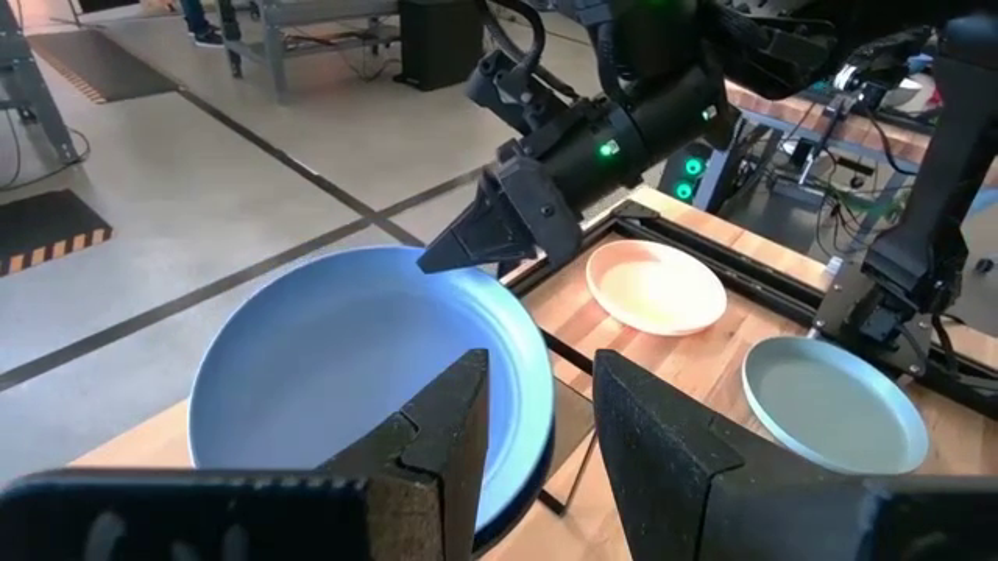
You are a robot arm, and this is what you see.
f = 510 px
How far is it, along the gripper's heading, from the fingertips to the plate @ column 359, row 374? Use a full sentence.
The along-axis distance from the fingertips to the plate @ column 359, row 374 works out to 18.2 cm.
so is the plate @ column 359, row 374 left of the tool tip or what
Yes.
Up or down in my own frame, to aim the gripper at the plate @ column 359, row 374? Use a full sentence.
To aim directly at the plate @ column 359, row 374, the end effector must shift, in its own frame, down.
